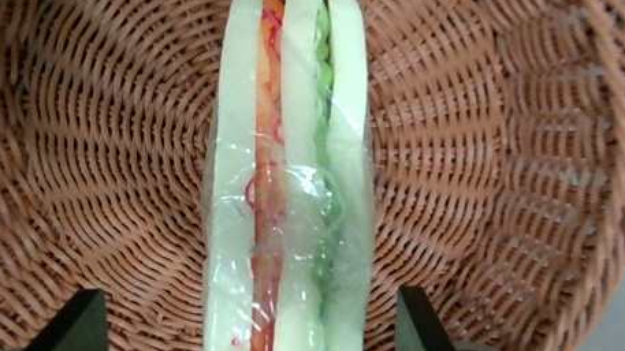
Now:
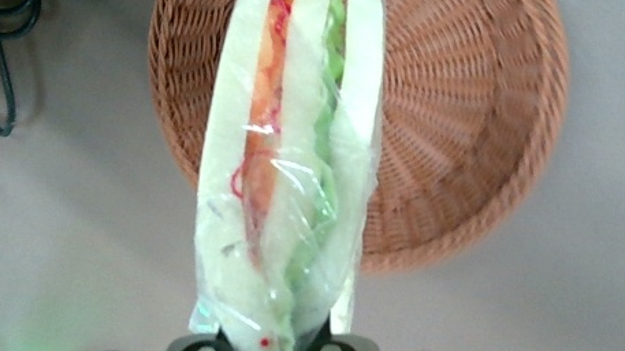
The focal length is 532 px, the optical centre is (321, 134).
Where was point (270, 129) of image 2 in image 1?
moved
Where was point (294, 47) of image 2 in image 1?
moved
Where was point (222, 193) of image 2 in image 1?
moved
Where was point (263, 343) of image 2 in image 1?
moved
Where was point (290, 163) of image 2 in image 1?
moved
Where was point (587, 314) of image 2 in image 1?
out of view
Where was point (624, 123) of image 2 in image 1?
out of view
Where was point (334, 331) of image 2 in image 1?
moved
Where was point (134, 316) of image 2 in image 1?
out of view
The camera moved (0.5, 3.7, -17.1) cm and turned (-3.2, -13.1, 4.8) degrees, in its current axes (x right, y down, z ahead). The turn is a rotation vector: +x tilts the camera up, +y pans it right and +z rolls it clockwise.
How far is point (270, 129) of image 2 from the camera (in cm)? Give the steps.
In image 1: it moved, so can't triangulate
Depth by eye: about 13.3 cm
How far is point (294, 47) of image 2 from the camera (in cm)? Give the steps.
In image 1: it moved, so can't triangulate
Depth by eye: about 14.3 cm
